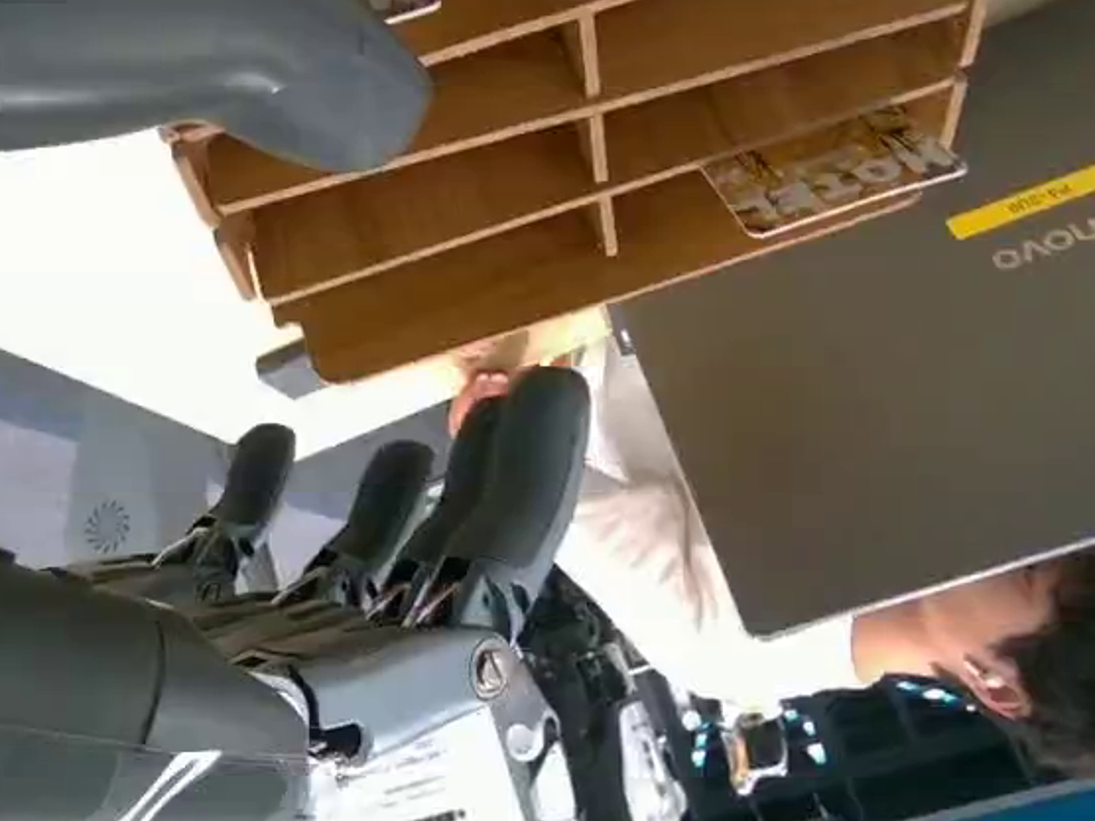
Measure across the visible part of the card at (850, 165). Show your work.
Actual size ≈ 5.4 cm
Endpoints: (728, 204), (937, 138)
Size in pixels = √((937 - 728)² + (204 - 138)²) = 219 px
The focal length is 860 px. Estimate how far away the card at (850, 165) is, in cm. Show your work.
Distance = focal length × actual size / size in pixels = 860 × 5.4 / 219 = 21.2 cm
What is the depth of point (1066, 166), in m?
0.35
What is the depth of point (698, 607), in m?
0.83
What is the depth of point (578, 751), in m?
1.95
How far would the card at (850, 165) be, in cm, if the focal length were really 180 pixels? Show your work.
Distance = focal length × actual size / size in pixels = 180 × 5.4 / 219 = 4.4 cm
